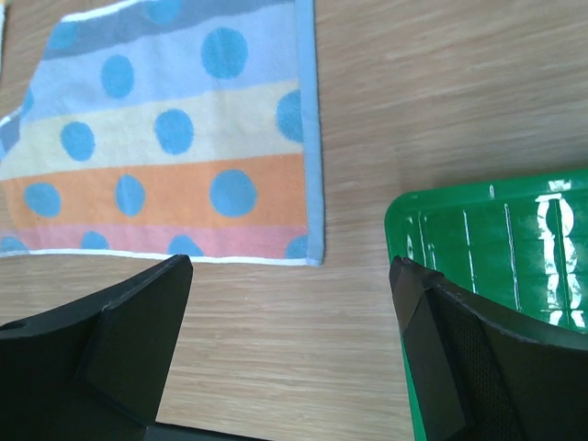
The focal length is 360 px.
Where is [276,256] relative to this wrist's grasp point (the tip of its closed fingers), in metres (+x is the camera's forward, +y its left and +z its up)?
(0.176, 0.015, -0.015)

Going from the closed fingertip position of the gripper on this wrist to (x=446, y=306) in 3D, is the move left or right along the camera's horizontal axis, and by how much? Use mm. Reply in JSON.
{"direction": "right", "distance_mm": 43}

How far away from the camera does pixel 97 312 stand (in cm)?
8.4

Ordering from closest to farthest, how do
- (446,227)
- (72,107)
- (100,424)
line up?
(100,424), (446,227), (72,107)

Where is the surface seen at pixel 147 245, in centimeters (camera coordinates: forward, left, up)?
(38.3, 15.8, -2.7)

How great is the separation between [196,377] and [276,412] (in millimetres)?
95

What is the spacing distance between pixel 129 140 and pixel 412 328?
350mm

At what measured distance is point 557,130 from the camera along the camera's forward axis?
0.766ft

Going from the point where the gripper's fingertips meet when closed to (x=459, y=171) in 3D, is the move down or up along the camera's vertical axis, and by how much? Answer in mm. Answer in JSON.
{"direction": "up", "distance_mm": 53}

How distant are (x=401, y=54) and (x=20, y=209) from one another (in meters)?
0.485

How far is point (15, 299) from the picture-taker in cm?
48.9

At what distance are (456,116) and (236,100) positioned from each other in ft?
0.597

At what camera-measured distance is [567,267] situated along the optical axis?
23.4 centimetres

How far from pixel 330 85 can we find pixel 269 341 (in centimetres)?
23.4

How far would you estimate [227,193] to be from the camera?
0.336 metres

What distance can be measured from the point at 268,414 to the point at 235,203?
0.210 m

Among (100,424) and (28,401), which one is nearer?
(28,401)

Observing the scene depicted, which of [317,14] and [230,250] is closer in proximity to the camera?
[317,14]

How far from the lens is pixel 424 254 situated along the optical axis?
246mm

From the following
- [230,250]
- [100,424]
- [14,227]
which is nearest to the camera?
[100,424]

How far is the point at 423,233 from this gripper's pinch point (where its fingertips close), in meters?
0.143

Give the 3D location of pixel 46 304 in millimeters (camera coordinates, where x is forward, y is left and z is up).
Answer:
(464, 325, -110)

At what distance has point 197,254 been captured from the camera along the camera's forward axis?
35.8 cm

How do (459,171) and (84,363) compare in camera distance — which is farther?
(459,171)

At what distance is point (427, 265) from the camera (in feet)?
0.857

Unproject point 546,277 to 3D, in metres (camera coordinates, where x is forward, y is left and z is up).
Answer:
(0.239, -0.169, -0.039)

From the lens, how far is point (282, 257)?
323 millimetres
